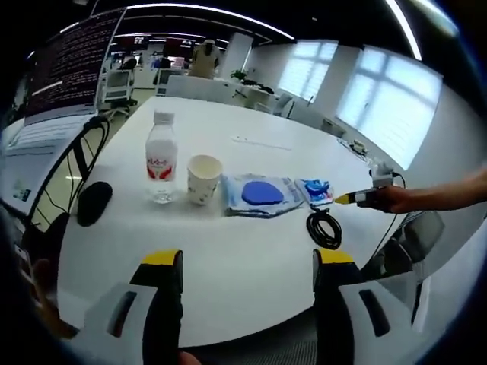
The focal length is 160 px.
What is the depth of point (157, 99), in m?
0.78
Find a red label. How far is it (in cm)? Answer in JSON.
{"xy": [161, 158], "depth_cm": 21.6}
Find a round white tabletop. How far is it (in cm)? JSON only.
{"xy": [251, 258], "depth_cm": 25.1}
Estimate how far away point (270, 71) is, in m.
4.38
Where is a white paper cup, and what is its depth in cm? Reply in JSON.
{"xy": [204, 179], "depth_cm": 25.6}
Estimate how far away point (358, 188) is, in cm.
66.3
